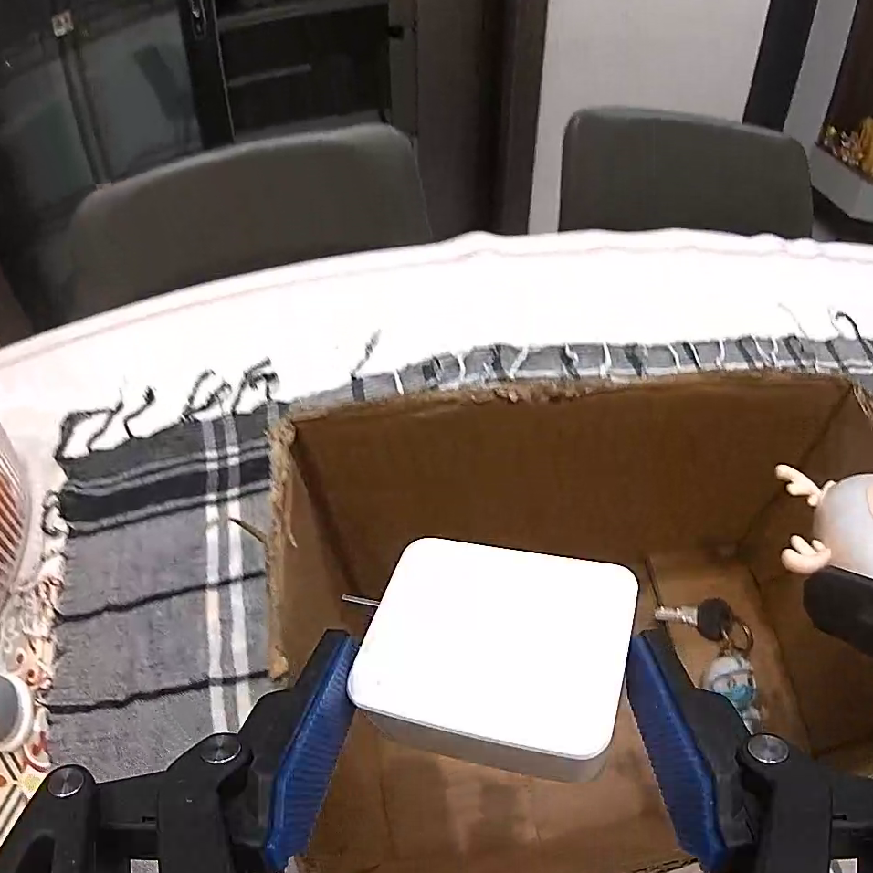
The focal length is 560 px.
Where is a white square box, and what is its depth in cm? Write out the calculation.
Pixel: (490, 654)
Endpoints: (367, 633), (623, 678)
Size in the image = √((623 − 367)² + (678 − 633)²) = 260 px
True size ≈ 5.1 cm
Distance from the camera = focal length × true size / size in the image = 560 × 5.1 / 260 = 11.0 cm
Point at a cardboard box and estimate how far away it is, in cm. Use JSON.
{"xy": [653, 477], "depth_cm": 23.3}
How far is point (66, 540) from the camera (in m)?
0.30
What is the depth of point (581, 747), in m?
0.09
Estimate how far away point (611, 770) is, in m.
0.25
